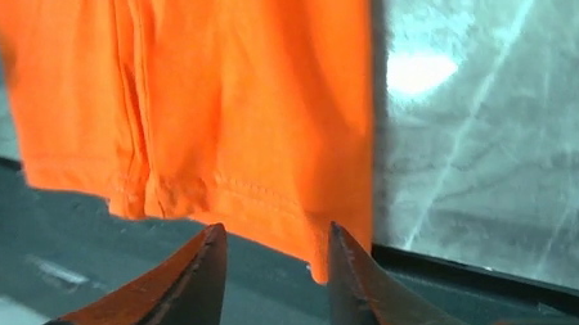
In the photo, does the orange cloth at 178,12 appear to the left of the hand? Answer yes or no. yes
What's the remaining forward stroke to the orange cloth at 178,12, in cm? 8.0cm
